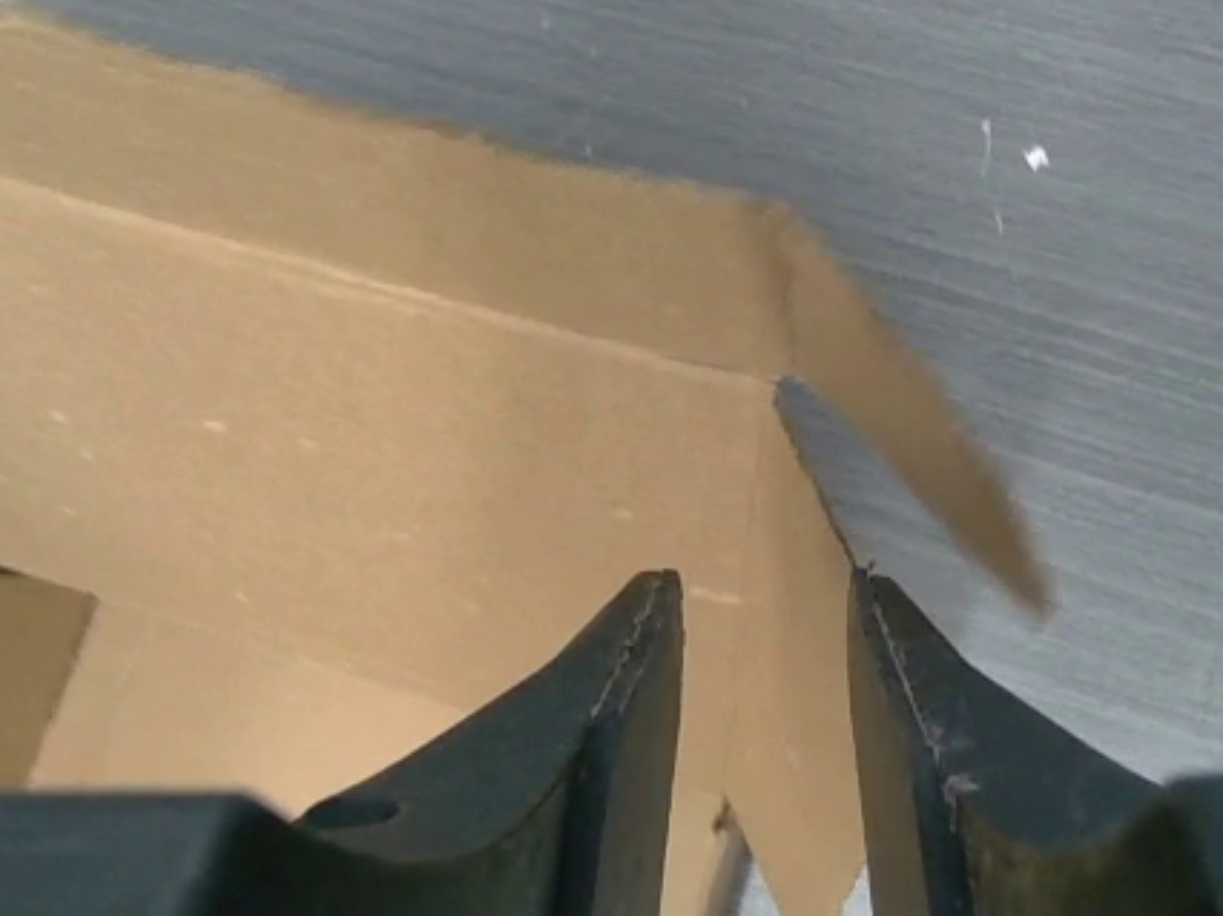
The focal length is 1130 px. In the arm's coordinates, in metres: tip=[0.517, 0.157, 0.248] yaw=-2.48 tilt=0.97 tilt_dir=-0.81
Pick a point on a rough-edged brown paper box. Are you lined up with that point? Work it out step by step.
Rough-edged brown paper box: pixel (285, 409)
Going straight down, the gripper lands at: (858, 568)
Error right in the picture ≈ -0.105 m
Error up in the picture ≈ 0.033 m
Picture right, in the arm's axes = (cos(yaw), sin(yaw)) = (cos(-2.48), sin(-2.48)) = (-0.789, -0.614)
Picture up, in the arm's axes = (-sin(yaw), cos(yaw)) = (0.614, -0.789)
Move = error right × picture right + error up × picture up = -0.105 × (-0.789, -0.614) + 0.033 × (0.614, -0.789) = (0.103, 0.038) m
Target = tip + move = (0.517, 0.157) + (0.103, 0.038) = (0.620, 0.195) m
Length of the move = √(0.103² + 0.038²) = 0.110 m
Lined up (within 0.02 m)? 0.110 ≥ 0.02, so no
